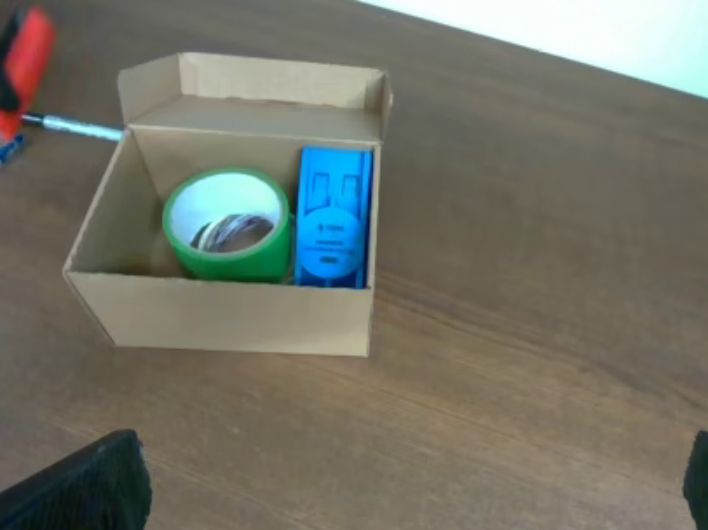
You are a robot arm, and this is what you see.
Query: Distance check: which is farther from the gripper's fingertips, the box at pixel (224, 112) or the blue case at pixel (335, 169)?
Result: The box.
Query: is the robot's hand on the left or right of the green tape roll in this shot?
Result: Right.
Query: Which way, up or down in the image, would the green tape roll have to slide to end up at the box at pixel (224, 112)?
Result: Up.
